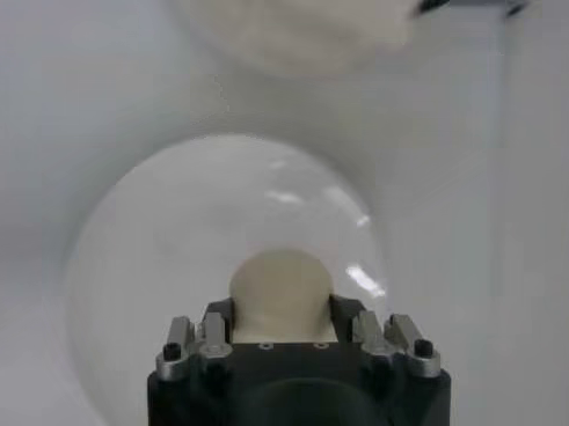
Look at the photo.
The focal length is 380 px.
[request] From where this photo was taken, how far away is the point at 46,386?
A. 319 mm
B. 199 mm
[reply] A
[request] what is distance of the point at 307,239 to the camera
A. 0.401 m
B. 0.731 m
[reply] A
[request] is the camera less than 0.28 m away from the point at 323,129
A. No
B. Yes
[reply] A
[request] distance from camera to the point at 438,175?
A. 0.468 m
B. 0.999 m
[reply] A
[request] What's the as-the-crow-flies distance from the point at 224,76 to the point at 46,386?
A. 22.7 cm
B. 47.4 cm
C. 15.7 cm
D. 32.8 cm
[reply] D
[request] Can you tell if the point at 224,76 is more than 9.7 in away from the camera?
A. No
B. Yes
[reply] B
